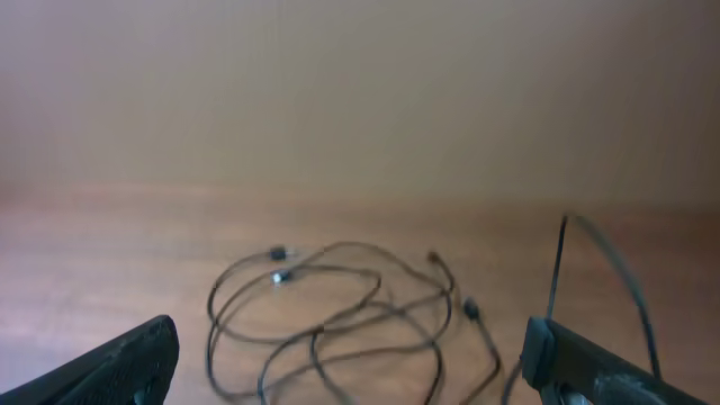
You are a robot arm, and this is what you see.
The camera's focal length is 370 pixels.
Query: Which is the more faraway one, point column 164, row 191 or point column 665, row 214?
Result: Point column 164, row 191.
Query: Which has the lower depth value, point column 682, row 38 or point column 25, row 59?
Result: Point column 682, row 38.
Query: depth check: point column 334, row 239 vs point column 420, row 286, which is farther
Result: Point column 334, row 239.
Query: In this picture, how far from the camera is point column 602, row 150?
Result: Approx. 55.2 cm.
